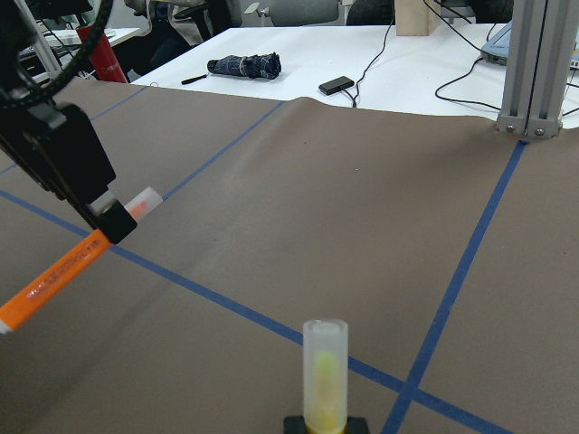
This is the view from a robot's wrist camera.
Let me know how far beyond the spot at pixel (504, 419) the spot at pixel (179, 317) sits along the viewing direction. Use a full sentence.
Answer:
How much farther the spot at pixel (179, 317) is than the spot at pixel (504, 419) from the camera: 0.132 m.
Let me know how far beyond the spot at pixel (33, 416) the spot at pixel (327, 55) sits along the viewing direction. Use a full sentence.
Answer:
How much farther the spot at pixel (327, 55) is than the spot at pixel (33, 416) from the camera: 0.820 m.
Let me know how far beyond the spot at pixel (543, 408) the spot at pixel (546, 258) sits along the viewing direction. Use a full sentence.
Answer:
How much farther the spot at pixel (546, 258) is than the spot at pixel (543, 408) from the camera: 0.093 m.
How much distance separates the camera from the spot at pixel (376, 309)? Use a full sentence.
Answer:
Judging by eye, the spot at pixel (376, 309) is 0.377 m from the camera.
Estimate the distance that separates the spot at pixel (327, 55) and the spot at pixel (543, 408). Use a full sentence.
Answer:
A straight line from the spot at pixel (327, 55) to the spot at pixel (543, 408) would be 1.076 m long.
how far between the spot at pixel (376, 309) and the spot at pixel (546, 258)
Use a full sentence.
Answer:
The 3D distance between the spot at pixel (376, 309) and the spot at pixel (546, 258) comes to 0.162 m.
